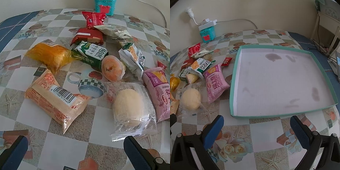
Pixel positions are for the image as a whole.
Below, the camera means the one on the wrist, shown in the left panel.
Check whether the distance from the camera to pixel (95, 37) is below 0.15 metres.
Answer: nope
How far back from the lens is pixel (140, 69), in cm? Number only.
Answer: 18.9
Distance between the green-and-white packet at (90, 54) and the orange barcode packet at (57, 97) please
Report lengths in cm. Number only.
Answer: 11.2
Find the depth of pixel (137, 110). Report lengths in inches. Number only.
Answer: 5.4
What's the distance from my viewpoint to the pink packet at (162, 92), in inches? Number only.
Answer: 6.4
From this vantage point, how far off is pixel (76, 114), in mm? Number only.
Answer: 156
